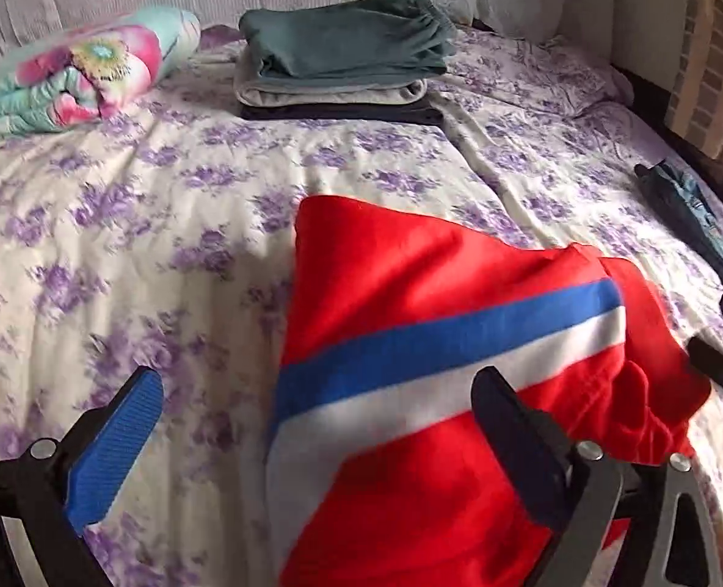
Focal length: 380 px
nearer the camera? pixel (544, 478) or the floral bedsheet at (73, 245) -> Should be pixel (544, 478).
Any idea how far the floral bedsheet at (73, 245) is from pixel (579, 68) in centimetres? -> Roughly 91 cm.
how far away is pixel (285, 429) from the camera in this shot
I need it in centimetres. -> 12 cm or so.
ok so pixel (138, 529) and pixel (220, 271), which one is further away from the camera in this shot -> Pixel (220, 271) is farther.
